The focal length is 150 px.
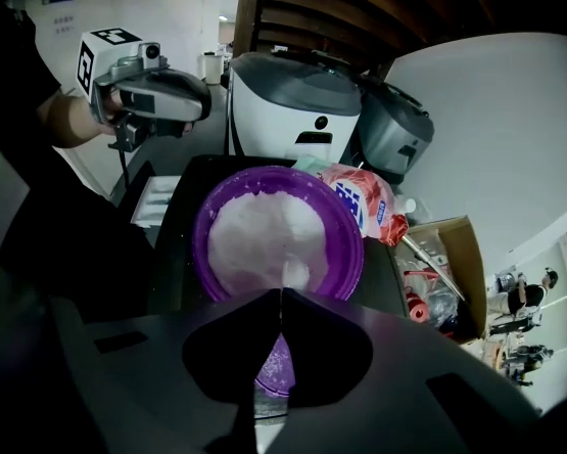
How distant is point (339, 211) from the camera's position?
0.178m

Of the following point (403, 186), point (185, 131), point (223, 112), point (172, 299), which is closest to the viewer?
point (185, 131)

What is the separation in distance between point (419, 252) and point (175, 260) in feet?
2.442

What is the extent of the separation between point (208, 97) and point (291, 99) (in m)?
0.389

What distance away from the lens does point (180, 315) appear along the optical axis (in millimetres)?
58

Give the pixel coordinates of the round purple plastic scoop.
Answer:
(275, 366)

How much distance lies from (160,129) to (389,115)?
3.163ft

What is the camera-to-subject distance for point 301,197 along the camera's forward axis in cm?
21.0

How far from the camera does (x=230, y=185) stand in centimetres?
15.8

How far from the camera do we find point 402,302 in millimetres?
306

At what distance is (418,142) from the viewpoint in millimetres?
663

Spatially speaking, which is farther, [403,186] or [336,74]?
[403,186]

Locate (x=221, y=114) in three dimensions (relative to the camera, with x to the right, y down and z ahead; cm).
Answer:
(-104.2, -186.4, 206.1)

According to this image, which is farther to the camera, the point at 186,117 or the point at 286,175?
the point at 286,175

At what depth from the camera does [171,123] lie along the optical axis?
0.148 m

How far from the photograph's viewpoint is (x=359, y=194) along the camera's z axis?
25.6 cm

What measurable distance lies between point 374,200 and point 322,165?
12.7cm

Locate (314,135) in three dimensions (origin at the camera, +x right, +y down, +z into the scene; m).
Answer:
(0.116, -0.338, 0.508)
